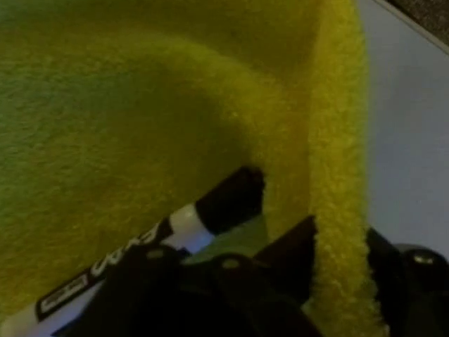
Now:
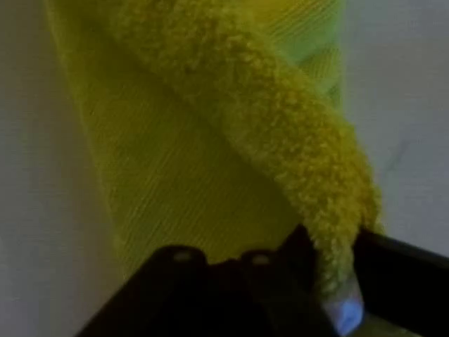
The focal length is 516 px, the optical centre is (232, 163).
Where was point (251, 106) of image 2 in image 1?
hidden
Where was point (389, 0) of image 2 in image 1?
hidden
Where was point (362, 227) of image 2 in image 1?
on the gripper
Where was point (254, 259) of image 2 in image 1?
on the gripper
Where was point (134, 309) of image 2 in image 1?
on the gripper
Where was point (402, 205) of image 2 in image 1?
out of view
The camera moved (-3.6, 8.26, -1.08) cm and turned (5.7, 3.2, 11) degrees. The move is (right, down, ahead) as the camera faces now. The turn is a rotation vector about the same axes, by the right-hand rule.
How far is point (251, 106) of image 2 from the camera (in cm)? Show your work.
Match in image 1: hidden, so can't triangulate
Depth by eye ~ 15.9 cm
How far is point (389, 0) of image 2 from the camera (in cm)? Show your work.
Match in image 1: hidden, so can't triangulate
Depth by eye ~ 21.4 cm
